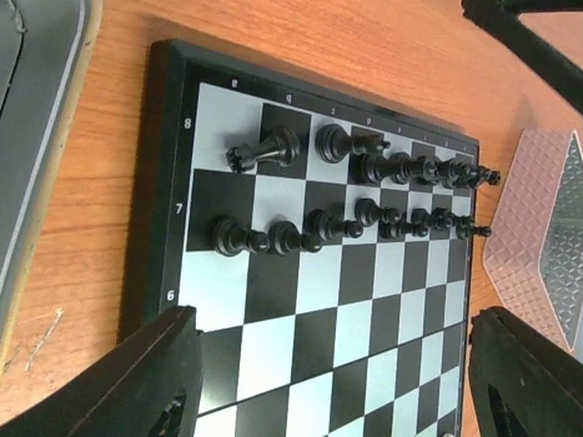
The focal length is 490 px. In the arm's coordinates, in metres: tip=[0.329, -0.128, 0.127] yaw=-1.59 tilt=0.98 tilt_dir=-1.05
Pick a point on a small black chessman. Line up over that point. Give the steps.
Small black chessman: at (280, 146)
Spot straight below the gripper: (76, 264)
Offset right in the image ≈ 0.075 m
Offset up in the image ≈ 0.041 m
Image right, in the arm's axes = (cos(yaw), sin(yaw)) = (cos(-1.59), sin(-1.59)) = (-0.019, -1.000)
Image up, in the arm's axes = (-sin(yaw), cos(yaw)) = (1.000, -0.019)
Move = offset right × image right + offset up × image up = 0.075 × (-0.019, -1.000) + 0.041 × (1.000, -0.019) = (0.040, -0.076) m
New position = tip + move = (0.329, -0.128) + (0.040, -0.076) = (0.369, -0.204) m
Distance to move = √(0.040² + (-0.076)²) = 0.086 m
Lined up to begin with (within 0.02 m)? 0.086 ≥ 0.02, so no
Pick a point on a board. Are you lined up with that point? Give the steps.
Board: at (332, 346)
Spot straight below the gripper: (76, 264)
Offset right in the image ≈ 0.119 m
Offset up in the image ≈ -0.060 m
Image right, in the arm's axes = (cos(yaw), sin(yaw)) = (cos(-1.59), sin(-1.59)) = (-0.019, -1.000)
Image up, in the arm's axes = (-sin(yaw), cos(yaw)) = (1.000, -0.019)
Move = offset right × image right + offset up × image up = 0.119 × (-0.019, -1.000) + (-0.060) × (1.000, -0.019) = (-0.062, -0.118) m
New position = tip + move = (0.329, -0.128) + (-0.062, -0.118) = (0.267, -0.246) m
Distance to move = √((-0.062)² + (-0.118)²) = 0.133 m
Lined up (within 0.02 m)? 0.133 ≥ 0.02, so no
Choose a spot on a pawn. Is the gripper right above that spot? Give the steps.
Pawn: at (232, 239)
Spot straight below the gripper: (76, 264)
Offset right in the image ≈ 0.048 m
Offset up in the image ≈ 0.005 m
Image right, in the arm's axes = (cos(yaw), sin(yaw)) = (cos(-1.59), sin(-1.59)) = (-0.019, -1.000)
Image up, in the arm's axes = (-sin(yaw), cos(yaw)) = (1.000, -0.019)
Move = offset right × image right + offset up × image up = 0.048 × (-0.019, -1.000) + 0.005 × (1.000, -0.019) = (0.004, -0.048) m
New position = tip + move = (0.329, -0.128) + (0.004, -0.048) = (0.333, -0.176) m
Distance to move = √(0.004² + (-0.048)²) = 0.048 m
Lined up (within 0.02 m)? 0.048 ≥ 0.02, so no
